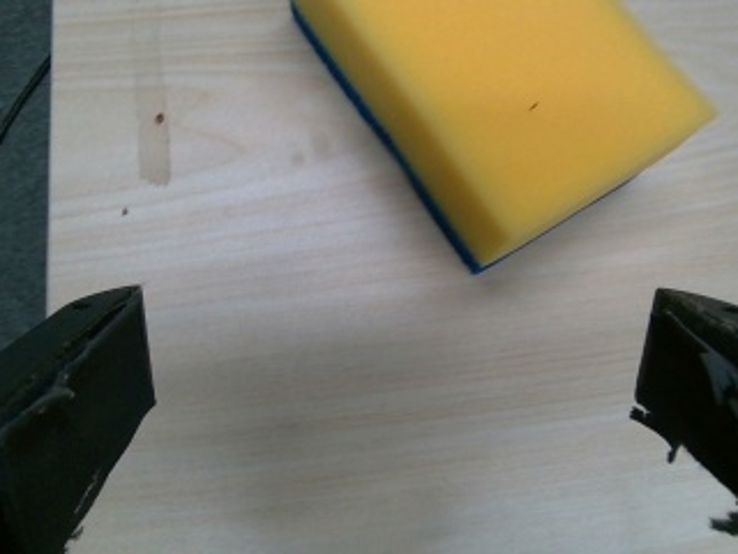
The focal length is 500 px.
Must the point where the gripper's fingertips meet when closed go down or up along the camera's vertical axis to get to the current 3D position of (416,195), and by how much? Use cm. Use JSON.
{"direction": "up", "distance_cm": 3.3}

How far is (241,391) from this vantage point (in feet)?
0.453

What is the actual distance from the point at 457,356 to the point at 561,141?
6.4 cm

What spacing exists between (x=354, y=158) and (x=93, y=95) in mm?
87

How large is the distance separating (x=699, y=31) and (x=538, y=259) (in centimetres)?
11.3

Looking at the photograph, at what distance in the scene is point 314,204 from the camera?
15.4cm

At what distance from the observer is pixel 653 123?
133 mm

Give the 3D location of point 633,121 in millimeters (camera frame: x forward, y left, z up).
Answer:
(132, -69, 40)

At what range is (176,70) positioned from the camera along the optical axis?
16.2 cm

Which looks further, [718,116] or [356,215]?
[718,116]

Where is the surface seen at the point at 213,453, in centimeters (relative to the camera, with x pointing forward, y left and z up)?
(13.3, 4.2, -4.8)

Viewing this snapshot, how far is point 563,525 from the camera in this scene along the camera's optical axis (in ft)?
0.450

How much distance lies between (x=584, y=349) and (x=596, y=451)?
2.9cm

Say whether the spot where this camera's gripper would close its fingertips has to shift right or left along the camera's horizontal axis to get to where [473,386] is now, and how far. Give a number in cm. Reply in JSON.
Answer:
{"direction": "right", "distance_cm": 2.5}

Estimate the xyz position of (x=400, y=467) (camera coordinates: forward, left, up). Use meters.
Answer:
(0.137, -0.008, -0.052)

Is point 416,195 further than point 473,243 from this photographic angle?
Yes

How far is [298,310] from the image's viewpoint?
0.477 feet

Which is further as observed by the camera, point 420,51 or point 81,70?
point 81,70

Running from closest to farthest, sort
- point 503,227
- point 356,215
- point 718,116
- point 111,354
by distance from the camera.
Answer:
1. point 111,354
2. point 503,227
3. point 356,215
4. point 718,116

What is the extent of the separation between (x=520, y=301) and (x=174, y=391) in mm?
104

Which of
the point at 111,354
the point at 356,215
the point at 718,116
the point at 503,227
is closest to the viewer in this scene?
the point at 111,354

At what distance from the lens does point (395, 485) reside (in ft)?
0.445

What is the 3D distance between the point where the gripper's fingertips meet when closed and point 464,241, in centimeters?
3.6

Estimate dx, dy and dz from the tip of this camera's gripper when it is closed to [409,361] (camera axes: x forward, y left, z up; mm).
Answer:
(31, -7, -17)

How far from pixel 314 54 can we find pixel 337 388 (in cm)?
11.1

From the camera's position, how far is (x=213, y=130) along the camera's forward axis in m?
0.158

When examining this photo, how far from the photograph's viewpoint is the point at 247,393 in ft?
0.453
